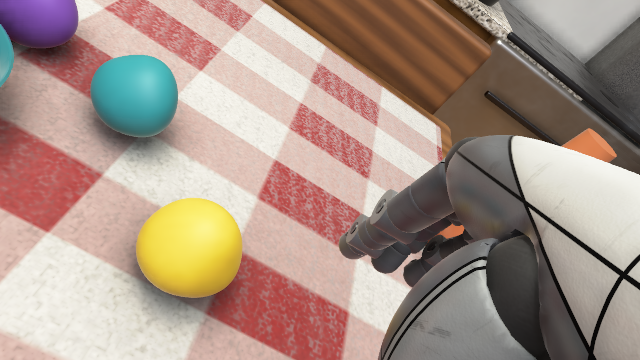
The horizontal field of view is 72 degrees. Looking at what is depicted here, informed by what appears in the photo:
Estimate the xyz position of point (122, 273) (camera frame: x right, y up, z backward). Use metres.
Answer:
(-0.136, -0.065, -0.304)

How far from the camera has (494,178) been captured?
101 mm

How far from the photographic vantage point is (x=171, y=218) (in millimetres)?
288

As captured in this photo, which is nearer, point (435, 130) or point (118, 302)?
point (118, 302)

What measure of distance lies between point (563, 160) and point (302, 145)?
17.04 inches

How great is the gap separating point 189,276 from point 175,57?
0.297 metres

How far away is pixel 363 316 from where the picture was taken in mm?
402

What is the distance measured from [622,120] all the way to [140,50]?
4.055ft

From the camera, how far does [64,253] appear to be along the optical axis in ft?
0.953

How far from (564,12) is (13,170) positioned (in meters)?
1.615

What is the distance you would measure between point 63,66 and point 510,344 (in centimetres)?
42.8

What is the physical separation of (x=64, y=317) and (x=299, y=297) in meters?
0.176

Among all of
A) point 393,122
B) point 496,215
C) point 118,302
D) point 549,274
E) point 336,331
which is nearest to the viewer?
point 549,274

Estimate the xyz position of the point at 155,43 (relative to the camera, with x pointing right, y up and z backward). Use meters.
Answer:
(-0.181, 0.150, -0.484)

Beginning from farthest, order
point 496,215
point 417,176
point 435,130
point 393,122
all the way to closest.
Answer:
point 435,130 → point 393,122 → point 417,176 → point 496,215

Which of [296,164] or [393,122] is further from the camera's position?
[393,122]

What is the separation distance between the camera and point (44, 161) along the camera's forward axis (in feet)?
1.062

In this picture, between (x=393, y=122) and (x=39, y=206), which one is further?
(x=393, y=122)

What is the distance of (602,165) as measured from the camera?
87 millimetres

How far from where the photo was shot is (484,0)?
43.60 inches

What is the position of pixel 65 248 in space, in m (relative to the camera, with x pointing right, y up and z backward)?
(-0.170, -0.046, -0.293)

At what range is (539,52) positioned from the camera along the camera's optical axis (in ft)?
3.689

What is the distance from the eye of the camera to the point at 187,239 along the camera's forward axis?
27.9 cm
